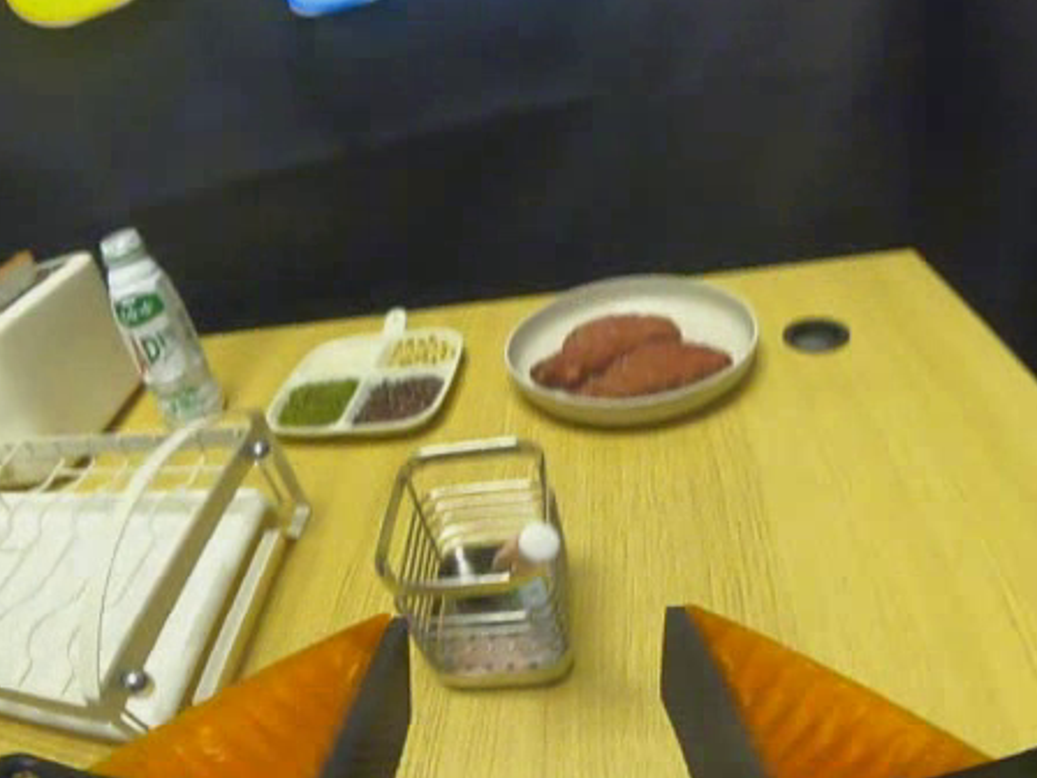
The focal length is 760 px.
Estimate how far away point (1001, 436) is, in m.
0.42
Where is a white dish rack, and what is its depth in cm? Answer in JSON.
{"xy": [40, 568], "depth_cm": 42.5}
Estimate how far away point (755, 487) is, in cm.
43.0
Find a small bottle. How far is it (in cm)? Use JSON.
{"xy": [153, 318], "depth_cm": 56.1}
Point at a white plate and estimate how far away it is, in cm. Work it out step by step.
Location: (709, 313)
Edges: (505, 350), (755, 350)
Span in the image = 755 - 505 = 250 px
Real span ≈ 19.8 cm
Distance from the camera = focal length · real span / span in the image = 760 · 19.8 / 250 = 60.2 cm
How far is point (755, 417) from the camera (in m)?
0.50
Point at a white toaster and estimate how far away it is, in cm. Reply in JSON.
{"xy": [28, 371], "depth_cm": 52.0}
